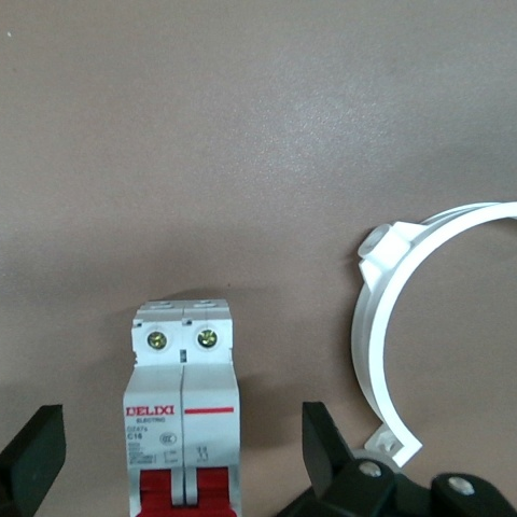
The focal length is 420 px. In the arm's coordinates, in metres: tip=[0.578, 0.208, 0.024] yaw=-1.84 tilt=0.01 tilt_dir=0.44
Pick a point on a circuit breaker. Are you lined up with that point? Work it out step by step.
Circuit breaker: at (182, 423)
Spot straight below the gripper: (182, 411)
Error right in the image ≈ 0.003 m
Error up in the image ≈ 0.013 m (as if seen from straight overhead; perspective puts the point's pixel below the landing spot)
Image right, in the arm's axes = (cos(yaw), sin(yaw)) = (cos(-1.84), sin(-1.84)) = (-0.266, -0.964)
Image up, in the arm's axes = (-sin(yaw), cos(yaw)) = (0.964, -0.266)
Move = error right × image right + error up × image up = 0.003 × (-0.266, -0.964) + 0.013 × (0.964, -0.266) = (0.012, -0.006) m
Target = tip + move = (0.578, 0.208) + (0.012, -0.006) = (0.590, 0.202) m
Length of the move = √(0.012² + (-0.006)²) = 0.013 m
Lined up (within 0.02 m)? 0.013 < 0.02, so yes
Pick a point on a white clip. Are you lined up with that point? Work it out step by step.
White clip: at (376, 355)
Spot straight below the gripper: (182, 411)
Error right in the image ≈ 0.080 m
Error up in the image ≈ 0.019 m
Image right, in the arm's axes = (cos(yaw), sin(yaw)) = (cos(-1.84), sin(-1.84)) = (-0.266, -0.964)
Image up, in the arm's axes = (-sin(yaw), cos(yaw)) = (0.964, -0.266)
Move = error right × image right + error up × image up = 0.080 × (-0.266, -0.964) + 0.019 × (0.964, -0.266) = (-0.003, -0.082) m
Target = tip + move = (0.578, 0.208) + (-0.003, -0.082) = (0.575, 0.126) m
Length of the move = √((-0.003)² + (-0.082)²) = 0.082 m
Lined up (within 0.02 m)? 0.082 ≥ 0.02, so no
